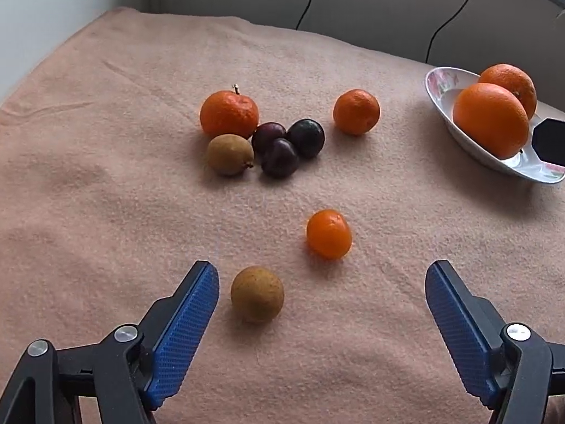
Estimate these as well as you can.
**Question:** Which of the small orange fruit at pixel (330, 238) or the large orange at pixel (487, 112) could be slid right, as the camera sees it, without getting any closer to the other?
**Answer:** The large orange

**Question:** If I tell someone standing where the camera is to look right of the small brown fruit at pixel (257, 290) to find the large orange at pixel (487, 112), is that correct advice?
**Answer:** Yes

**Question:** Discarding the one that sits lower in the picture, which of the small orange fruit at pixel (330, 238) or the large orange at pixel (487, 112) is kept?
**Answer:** The large orange

